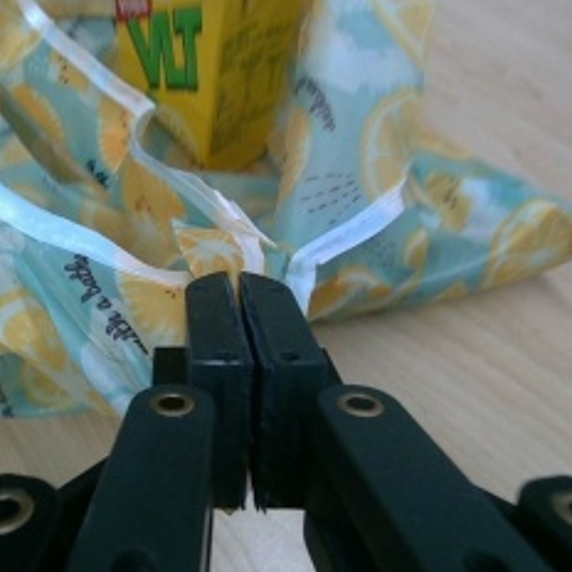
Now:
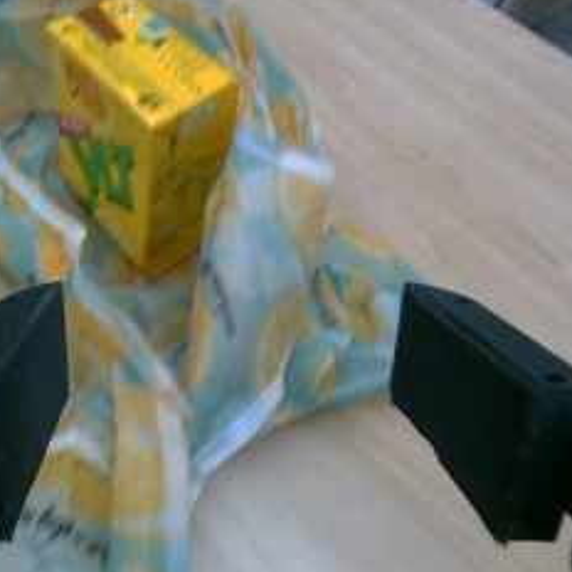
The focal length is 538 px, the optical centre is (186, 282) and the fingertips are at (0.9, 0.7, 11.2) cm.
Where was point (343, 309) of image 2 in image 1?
[428, 197]
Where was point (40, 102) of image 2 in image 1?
[91, 4]
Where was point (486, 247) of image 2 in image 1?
out of view
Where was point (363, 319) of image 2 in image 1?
[449, 207]
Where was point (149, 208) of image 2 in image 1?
[216, 79]
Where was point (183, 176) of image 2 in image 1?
[252, 48]
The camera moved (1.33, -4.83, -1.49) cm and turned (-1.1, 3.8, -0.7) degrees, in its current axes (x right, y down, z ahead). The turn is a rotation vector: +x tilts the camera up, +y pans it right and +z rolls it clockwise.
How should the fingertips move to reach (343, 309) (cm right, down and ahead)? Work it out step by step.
In image 1: (428, 197)
Lens distortion: small
With the camera's turn undone = (428, 197) rotated by (1.1, -3.8, 0.7) degrees = (388, 192)
Shift in y = 192 - 309 = -117 px
Pixels from centre = 192 - 282 = -90 px
Depth = (focal length * move down - pixels from centre * move ahead) / shift = (538 * (-4.83) - (-90) * (-1.49)) / (-117) = (-2598.54 - 134.1) / (-117) = -2732.64 / (-117) = 23.4 cm
Right of the camera = (x - centre x) * depth / focal length = (343 - 186) * 23.4 / 538 = 6.8 cm
Down from the camera = (y - centre y) * depth / focal length = (309 - 282) * 23.4 / 538 = 1.2 cm
Offset = (right, down, depth) - fingertips = (6.8, 1.2, 23.4) - (0.9, 0.7, 11.2) = (5.9, 0.5, 12.2) cm
Between the fingers? no
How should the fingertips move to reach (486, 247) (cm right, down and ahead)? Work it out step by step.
In image 1: out of view, so can't triangulate
Estimated depth: about 29.9 cm
Right of the camera = (x - centre x) * depth / focal length = (486 - 186) * 29.9 / 538 = 16.7 cm
Down from the camera = (y - centre y) * depth / focal length = (247 - 282) * 29.9 / 538 = -1.9 cm
Offset = (right, down, depth) - fingertips = (16.7, -1.9, 29.9) - (0.9, 0.7, 11.2) = (15.8, -2.6, 18.7) cm
Between the fingers? no
